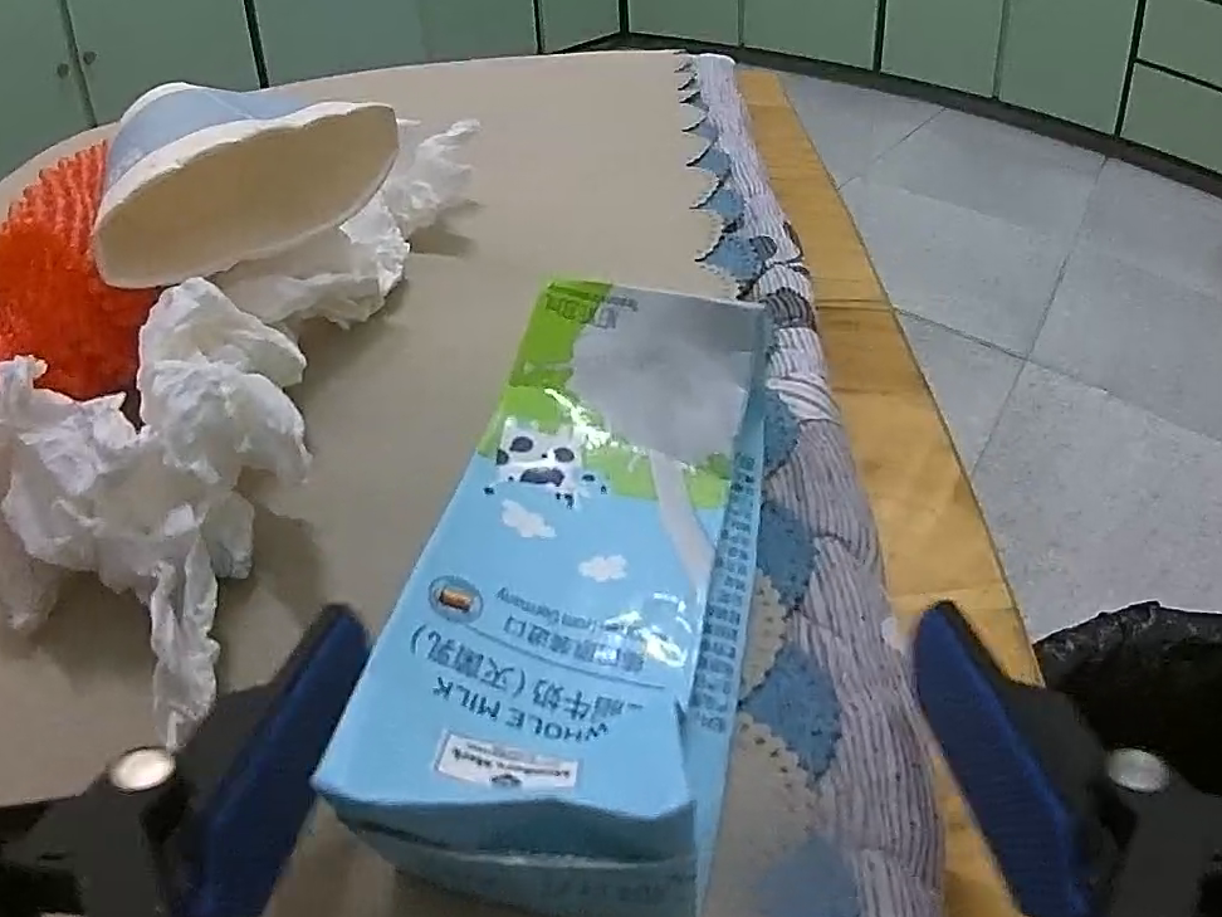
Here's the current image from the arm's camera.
<question>How broad is the blue milk carton seen at (529, 744)? Use a full sentence.</question>
<answer>The true width of the blue milk carton seen at (529, 744) is 0.055 meters.</answer>
<question>From the camera, how far is the blue milk carton seen at (529, 744)? Use a full sentence.</question>
<answer>From the viewpoint of this photo, the blue milk carton seen at (529, 744) is 0.089 meters away.</answer>
